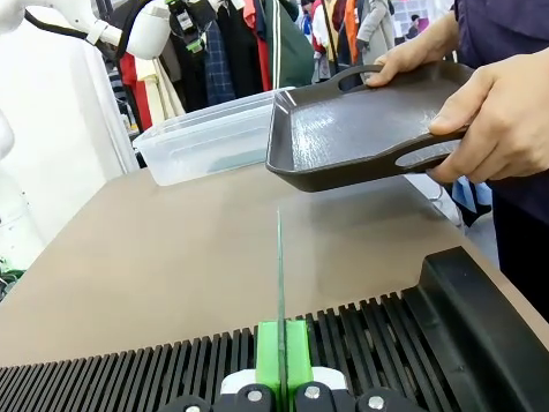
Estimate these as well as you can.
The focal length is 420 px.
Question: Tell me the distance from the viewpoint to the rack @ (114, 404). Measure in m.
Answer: 0.249 m

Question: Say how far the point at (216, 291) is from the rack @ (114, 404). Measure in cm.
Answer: 15.9 cm

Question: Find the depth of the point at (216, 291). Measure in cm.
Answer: 38.8 cm

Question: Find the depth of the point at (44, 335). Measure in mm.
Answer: 379 mm

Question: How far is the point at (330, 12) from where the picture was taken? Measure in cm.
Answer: 374.7 cm

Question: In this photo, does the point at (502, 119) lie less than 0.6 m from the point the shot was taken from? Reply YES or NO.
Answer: YES

